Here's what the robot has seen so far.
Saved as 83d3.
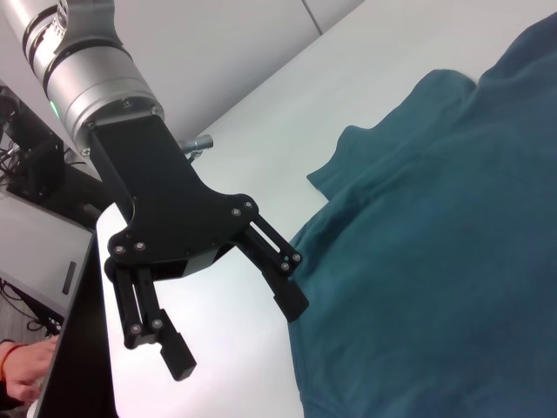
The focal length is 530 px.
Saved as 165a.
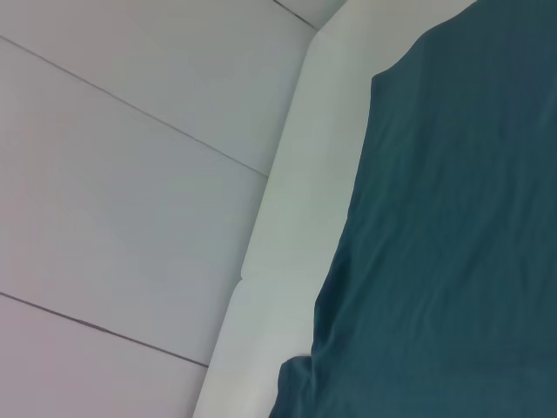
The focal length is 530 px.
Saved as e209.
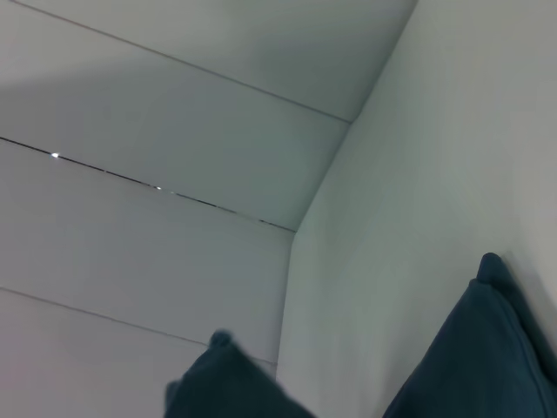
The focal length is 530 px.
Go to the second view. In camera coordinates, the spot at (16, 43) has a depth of 34.8 in.
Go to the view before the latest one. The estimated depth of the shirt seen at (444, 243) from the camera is 19.5 in.
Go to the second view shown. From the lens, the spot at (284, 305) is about 28.8 in away.
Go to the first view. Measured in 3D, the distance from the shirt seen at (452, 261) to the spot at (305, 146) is 10.5 in.
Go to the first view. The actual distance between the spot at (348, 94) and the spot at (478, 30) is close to 6.0 in.
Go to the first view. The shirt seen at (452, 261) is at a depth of 14.6 in.
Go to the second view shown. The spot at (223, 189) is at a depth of 38.9 in.
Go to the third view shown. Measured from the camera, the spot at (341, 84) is 42.1 in away.
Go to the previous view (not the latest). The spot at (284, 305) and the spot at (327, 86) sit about 16.9 in from each other.
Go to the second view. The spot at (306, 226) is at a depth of 30.6 in.
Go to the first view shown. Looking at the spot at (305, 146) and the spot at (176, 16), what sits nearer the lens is the spot at (305, 146).
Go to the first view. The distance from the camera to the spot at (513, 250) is 13.9 in.
